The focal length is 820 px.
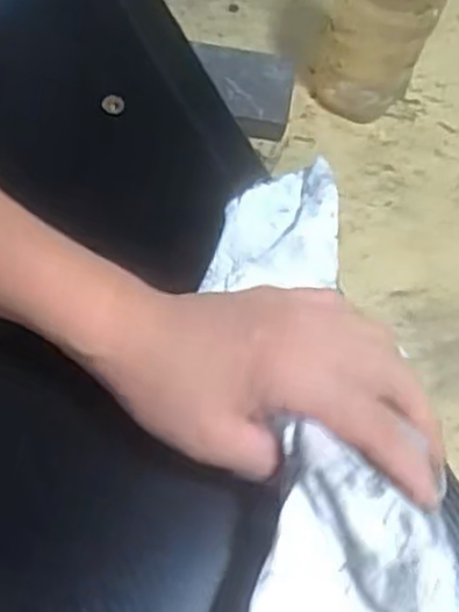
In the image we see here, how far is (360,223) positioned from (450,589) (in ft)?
1.131

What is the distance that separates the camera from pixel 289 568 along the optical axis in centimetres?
31.4

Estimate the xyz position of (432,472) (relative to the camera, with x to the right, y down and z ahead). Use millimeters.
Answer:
(81, 67, 346)

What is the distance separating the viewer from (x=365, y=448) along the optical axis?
32.8 cm

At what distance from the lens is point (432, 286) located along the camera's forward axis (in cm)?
60.6

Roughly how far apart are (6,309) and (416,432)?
18.0 centimetres

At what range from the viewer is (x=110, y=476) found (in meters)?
0.380

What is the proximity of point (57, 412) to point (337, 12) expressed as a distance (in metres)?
0.376

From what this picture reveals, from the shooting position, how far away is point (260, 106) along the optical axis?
64.7cm

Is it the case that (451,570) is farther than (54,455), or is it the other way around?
(54,455)

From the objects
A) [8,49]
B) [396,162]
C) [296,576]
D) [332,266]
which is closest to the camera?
[296,576]

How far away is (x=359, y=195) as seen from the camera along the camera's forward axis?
0.641 m

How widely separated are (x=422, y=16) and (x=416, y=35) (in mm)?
23

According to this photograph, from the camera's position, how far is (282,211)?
45.0 cm

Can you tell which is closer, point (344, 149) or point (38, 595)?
point (38, 595)

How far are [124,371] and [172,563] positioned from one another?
0.311 ft

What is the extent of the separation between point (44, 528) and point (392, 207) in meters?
0.376

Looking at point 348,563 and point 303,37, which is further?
point 303,37

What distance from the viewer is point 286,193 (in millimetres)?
457

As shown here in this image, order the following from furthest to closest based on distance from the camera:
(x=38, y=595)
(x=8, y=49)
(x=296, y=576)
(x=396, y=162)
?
(x=396, y=162)
(x=8, y=49)
(x=38, y=595)
(x=296, y=576)

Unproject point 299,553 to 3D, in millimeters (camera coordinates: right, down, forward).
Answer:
(26, 93, 317)

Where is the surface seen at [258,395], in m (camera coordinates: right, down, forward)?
(0.011, 0.035, 0.325)

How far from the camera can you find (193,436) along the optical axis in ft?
1.090
